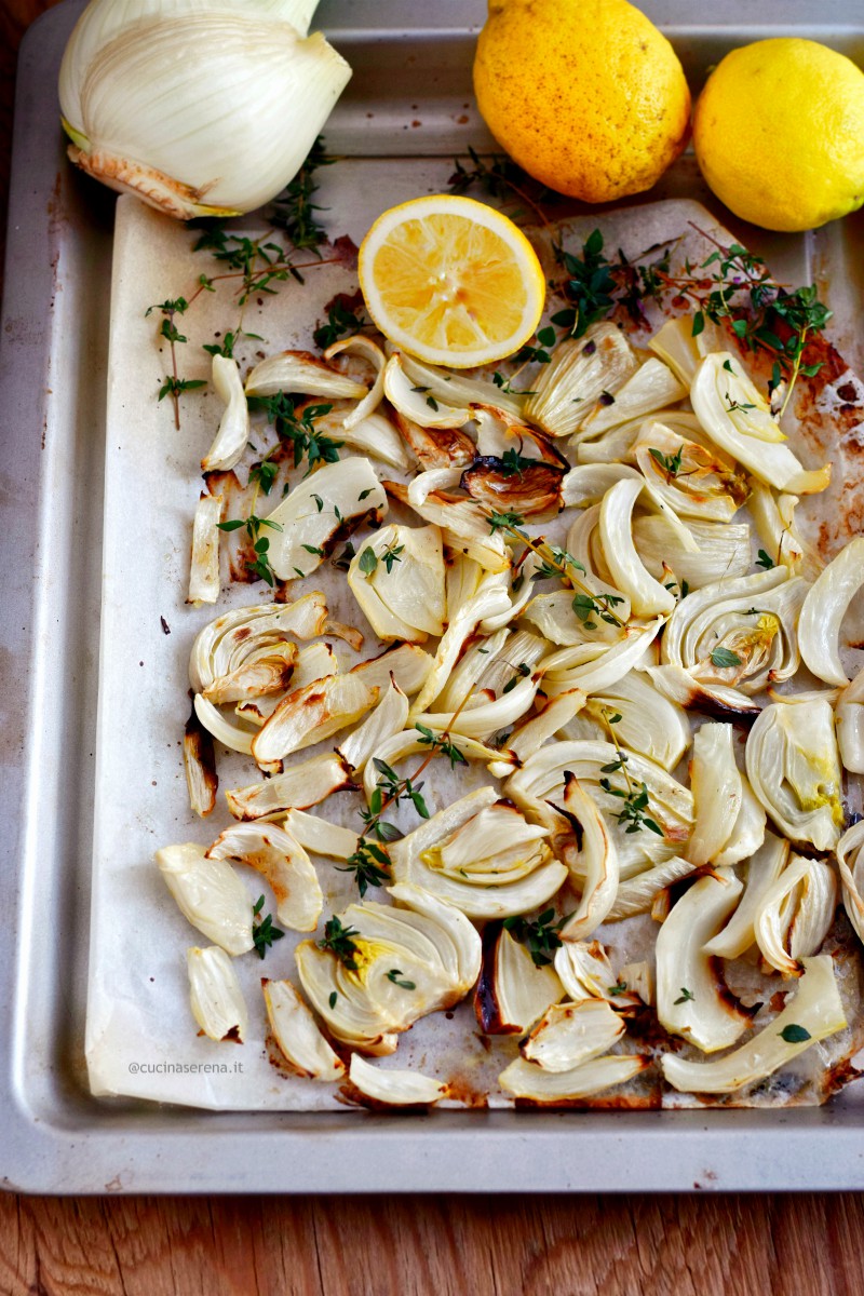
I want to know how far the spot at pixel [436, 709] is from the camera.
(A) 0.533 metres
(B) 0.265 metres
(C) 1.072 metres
(A)

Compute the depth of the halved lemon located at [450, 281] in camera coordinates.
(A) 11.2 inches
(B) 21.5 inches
(B)

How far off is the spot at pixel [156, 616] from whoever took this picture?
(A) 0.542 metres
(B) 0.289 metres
(A)

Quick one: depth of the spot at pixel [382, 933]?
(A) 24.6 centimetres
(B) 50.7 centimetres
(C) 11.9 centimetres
(B)

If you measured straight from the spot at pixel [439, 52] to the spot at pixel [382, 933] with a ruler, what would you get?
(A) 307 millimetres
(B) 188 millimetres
(A)

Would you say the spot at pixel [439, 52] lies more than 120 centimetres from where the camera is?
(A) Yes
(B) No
(B)

